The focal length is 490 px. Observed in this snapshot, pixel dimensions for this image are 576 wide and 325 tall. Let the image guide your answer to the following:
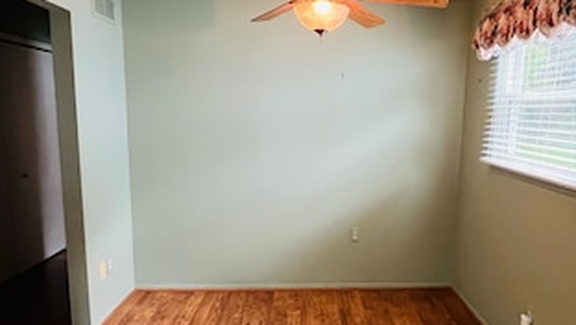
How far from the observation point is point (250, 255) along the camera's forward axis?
412cm

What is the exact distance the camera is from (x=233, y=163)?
404cm

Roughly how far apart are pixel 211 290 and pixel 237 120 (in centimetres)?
143

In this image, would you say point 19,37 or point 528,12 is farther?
point 19,37

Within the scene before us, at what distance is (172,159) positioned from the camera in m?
4.04

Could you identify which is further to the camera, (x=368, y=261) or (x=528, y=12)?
(x=368, y=261)

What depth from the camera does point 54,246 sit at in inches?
203

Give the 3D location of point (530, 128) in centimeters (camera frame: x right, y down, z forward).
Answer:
(145, -20, 277)

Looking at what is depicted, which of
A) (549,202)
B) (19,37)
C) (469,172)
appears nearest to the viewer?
(549,202)

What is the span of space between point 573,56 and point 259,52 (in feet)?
7.57

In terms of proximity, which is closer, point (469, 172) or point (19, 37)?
point (469, 172)

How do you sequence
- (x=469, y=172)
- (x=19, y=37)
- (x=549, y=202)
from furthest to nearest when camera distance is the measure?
(x=19, y=37), (x=469, y=172), (x=549, y=202)

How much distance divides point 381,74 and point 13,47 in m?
3.05

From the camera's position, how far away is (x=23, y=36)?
4.52 metres

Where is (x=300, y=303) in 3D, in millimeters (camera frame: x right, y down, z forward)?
(111, 1126, 3801)

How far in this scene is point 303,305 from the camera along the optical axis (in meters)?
3.76

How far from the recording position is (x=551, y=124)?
2.53 metres

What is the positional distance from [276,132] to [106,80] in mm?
1266

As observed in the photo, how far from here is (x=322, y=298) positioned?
391 centimetres

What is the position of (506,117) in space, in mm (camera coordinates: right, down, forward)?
(1453, -295, 3099)

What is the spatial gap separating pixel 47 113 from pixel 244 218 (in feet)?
7.46

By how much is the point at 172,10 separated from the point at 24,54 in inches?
61.9

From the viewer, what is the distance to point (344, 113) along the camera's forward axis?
3.95m
